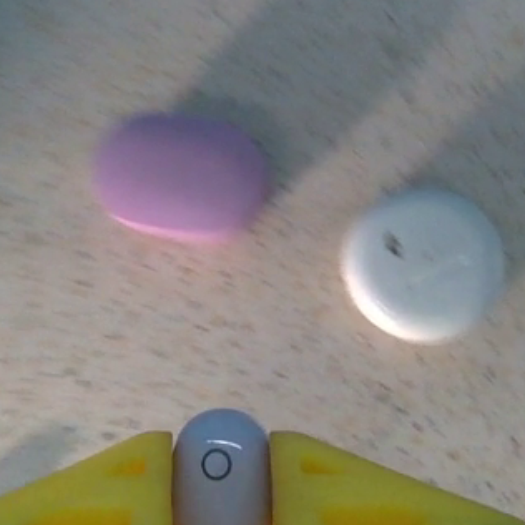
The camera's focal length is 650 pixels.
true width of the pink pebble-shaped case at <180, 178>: 0.06 metres
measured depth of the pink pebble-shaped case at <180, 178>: 0.21 metres
